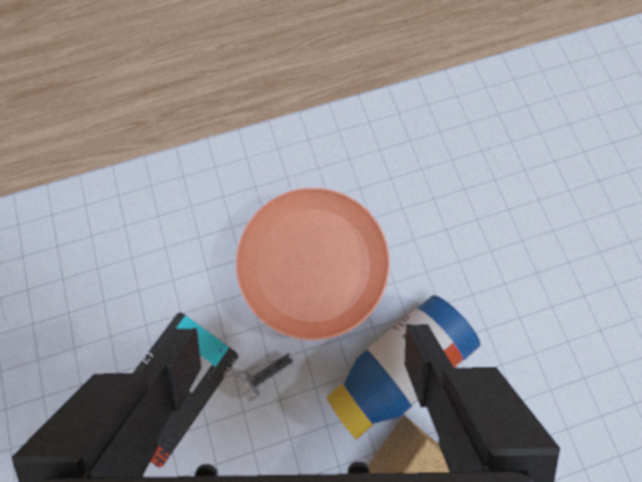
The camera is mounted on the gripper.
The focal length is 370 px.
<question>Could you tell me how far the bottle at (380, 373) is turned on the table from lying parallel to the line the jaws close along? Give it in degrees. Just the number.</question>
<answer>37</answer>
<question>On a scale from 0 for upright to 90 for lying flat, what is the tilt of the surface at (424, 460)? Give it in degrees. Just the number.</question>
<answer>89</answer>
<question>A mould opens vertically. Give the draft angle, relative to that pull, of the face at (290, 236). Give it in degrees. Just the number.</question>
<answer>90</answer>
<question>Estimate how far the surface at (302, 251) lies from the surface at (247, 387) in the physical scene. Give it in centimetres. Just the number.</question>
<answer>9.6</answer>
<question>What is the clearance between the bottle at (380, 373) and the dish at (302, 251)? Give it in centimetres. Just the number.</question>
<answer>1.5</answer>
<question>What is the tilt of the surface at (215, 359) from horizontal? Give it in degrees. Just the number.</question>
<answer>0</answer>
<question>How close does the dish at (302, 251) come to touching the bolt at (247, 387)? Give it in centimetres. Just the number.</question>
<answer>1.3</answer>
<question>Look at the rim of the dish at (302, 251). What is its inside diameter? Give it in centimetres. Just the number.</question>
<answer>10.1</answer>
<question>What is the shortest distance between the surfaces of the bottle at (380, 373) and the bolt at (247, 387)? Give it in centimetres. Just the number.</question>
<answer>3.0</answer>
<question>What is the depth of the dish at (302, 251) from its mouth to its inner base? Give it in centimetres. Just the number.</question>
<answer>1.6</answer>
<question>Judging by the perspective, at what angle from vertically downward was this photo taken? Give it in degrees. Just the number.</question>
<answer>13</answer>
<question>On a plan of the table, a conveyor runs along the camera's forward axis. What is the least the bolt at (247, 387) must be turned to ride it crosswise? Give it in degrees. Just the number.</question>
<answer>32</answer>
